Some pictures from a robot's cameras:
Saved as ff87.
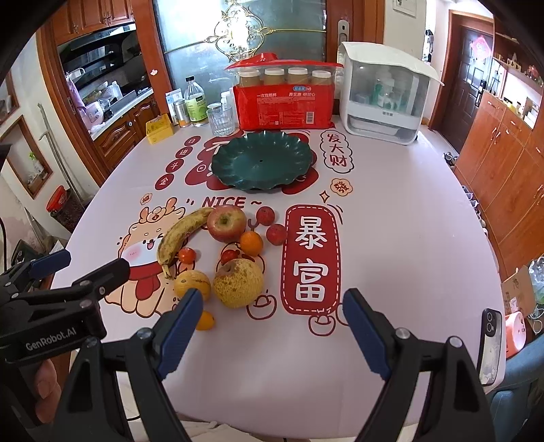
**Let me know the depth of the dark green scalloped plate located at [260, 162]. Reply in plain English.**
Estimated at 46.1 centimeters.

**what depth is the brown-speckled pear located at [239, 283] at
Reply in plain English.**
Depth: 25.0 centimeters.

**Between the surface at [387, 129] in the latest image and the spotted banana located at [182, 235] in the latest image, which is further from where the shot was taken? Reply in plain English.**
The surface at [387, 129] in the latest image, by depth.

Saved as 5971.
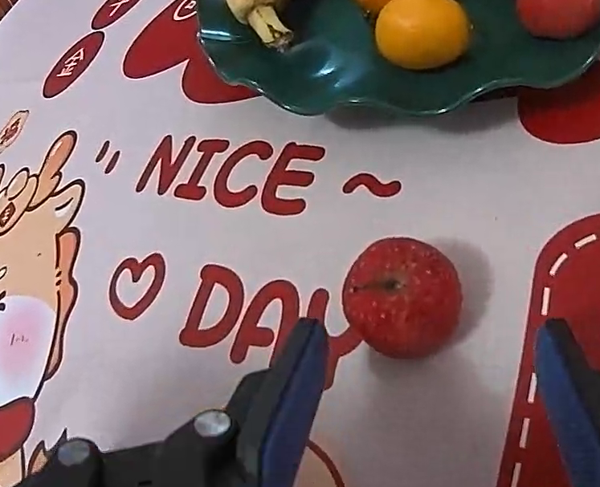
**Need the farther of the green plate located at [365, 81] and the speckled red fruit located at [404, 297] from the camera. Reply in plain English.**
Probably the green plate.

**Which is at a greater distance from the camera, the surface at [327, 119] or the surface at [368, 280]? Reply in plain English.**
That's the surface at [327, 119].

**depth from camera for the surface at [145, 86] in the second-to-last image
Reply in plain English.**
Looks like 135.2 centimeters.

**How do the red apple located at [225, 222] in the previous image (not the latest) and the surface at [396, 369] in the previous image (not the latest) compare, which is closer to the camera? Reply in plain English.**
The surface at [396, 369] in the previous image (not the latest), I think.

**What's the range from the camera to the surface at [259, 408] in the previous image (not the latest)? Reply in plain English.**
Estimated at 20.1 centimeters.

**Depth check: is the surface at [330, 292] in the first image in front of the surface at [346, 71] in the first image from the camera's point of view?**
Yes.

